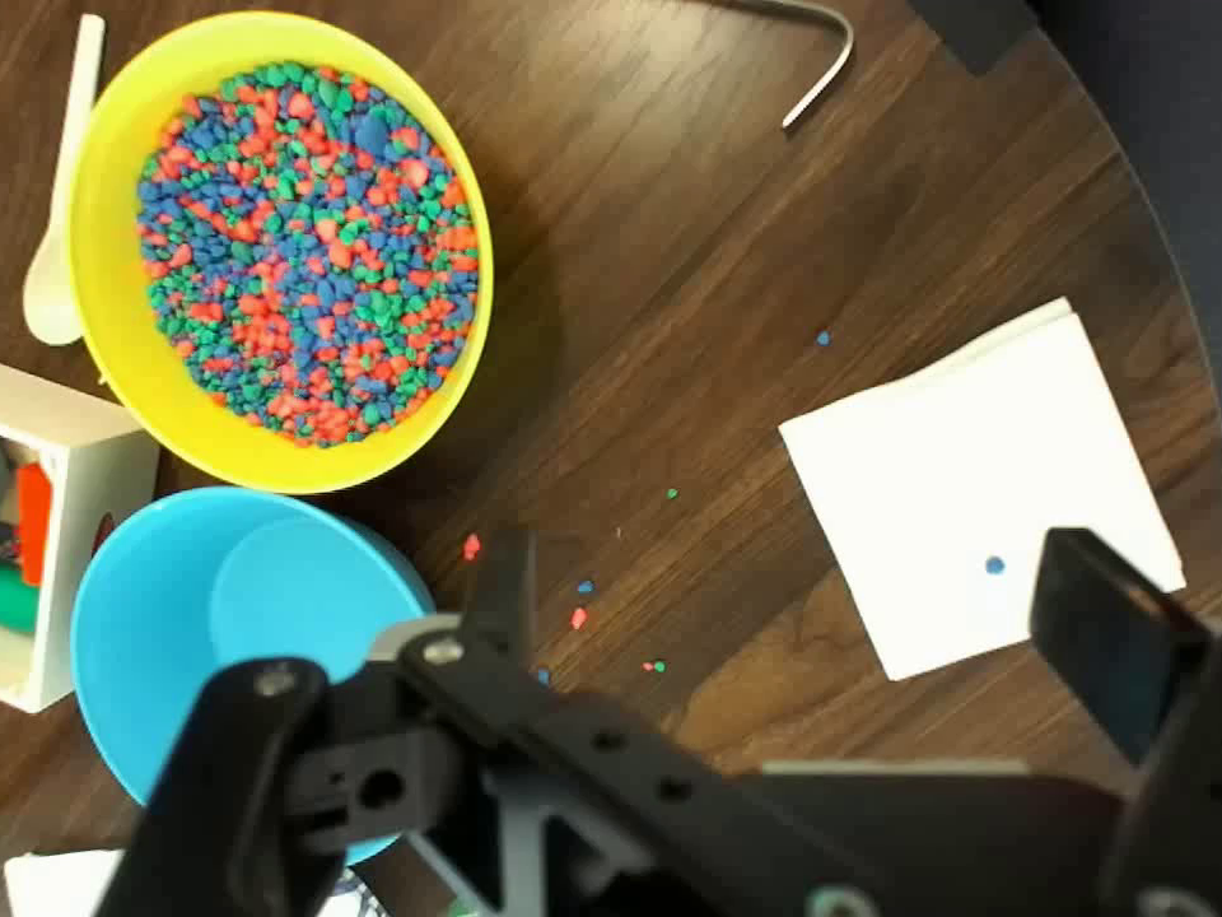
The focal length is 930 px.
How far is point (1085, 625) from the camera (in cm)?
14.5
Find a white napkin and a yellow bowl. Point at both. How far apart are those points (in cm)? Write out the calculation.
White napkin: pixel (975, 454), depth: about 36.9 cm
Yellow bowl: pixel (223, 46), depth: about 34.2 cm
Offset across the image: about 32.3 cm
Depth offset = 36.9 - 34.2 = 2.7 cm
Total distance = sqrt(offset across the image^2 + depth offset^2) = sqrt(32.3^2 + 2.7^2) = 32.4 cm
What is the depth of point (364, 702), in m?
0.11
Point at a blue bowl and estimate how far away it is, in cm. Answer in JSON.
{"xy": [234, 577], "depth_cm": 45.1}
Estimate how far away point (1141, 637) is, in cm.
13.0
